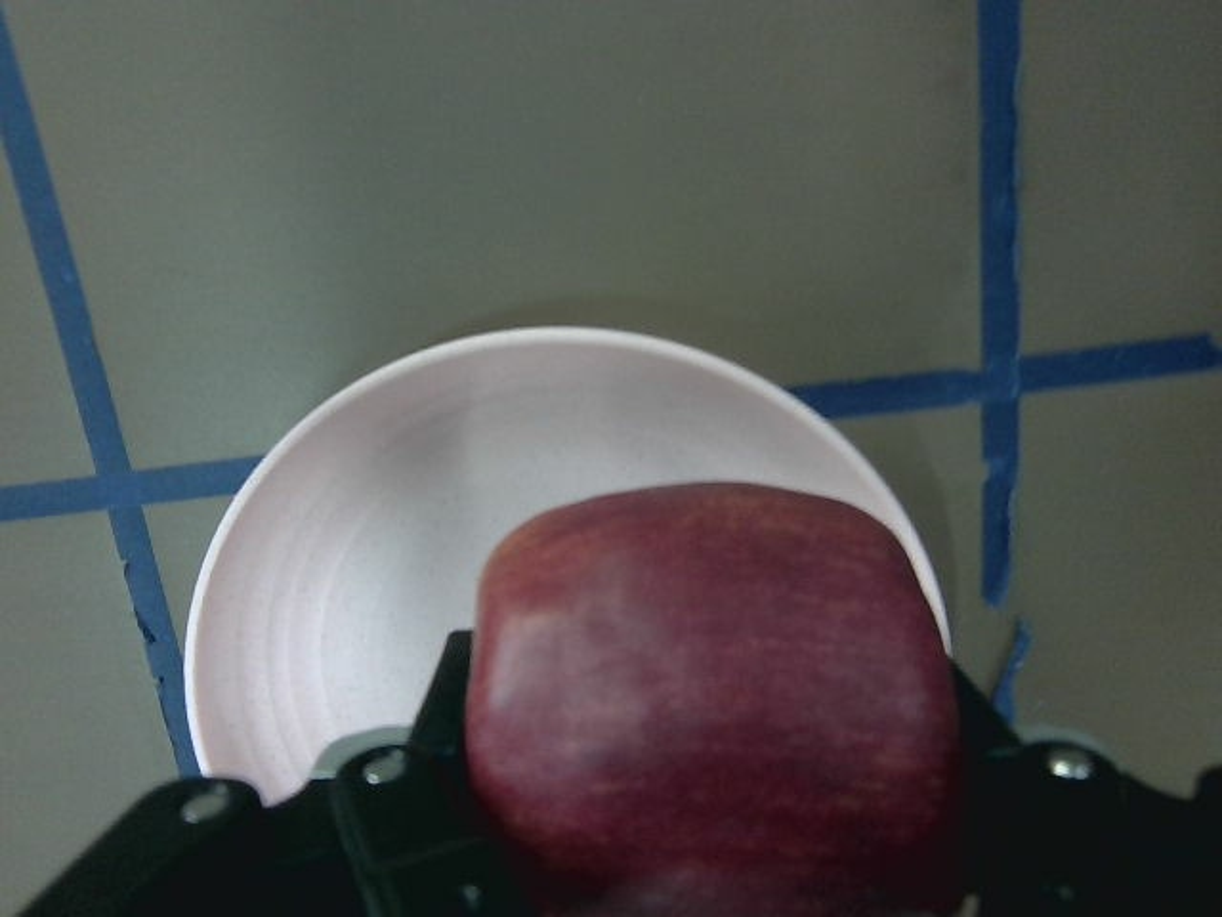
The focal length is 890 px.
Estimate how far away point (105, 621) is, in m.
0.256
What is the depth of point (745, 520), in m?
0.128
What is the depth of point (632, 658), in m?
0.114
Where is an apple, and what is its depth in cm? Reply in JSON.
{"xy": [715, 717], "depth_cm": 11.0}
